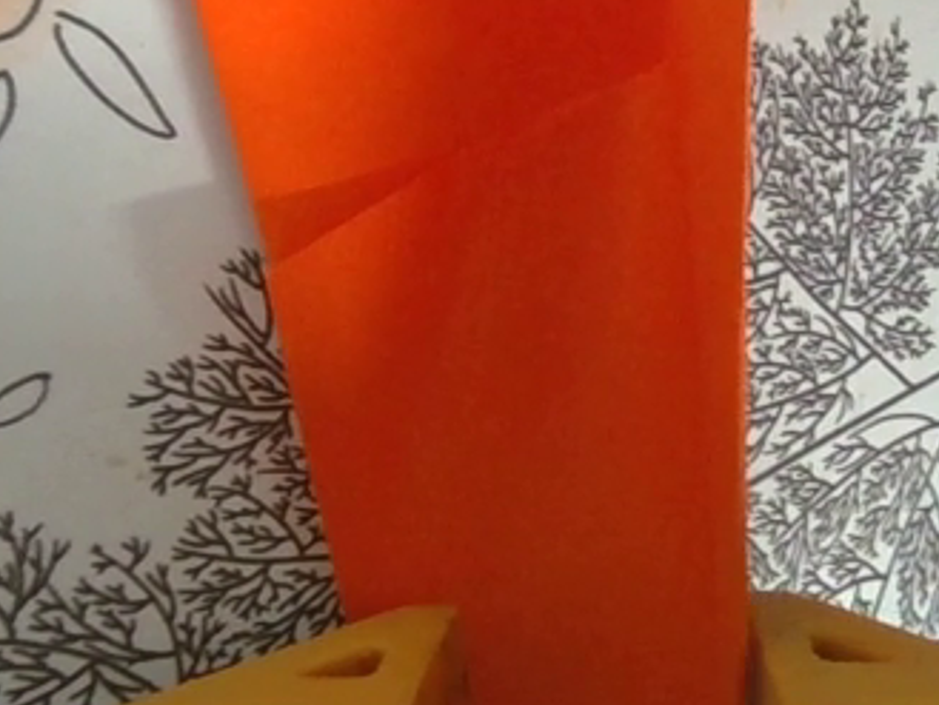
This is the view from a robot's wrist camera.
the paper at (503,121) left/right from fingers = 0.3 in to the left
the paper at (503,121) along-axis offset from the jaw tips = 0.5 in
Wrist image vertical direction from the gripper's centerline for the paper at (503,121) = up
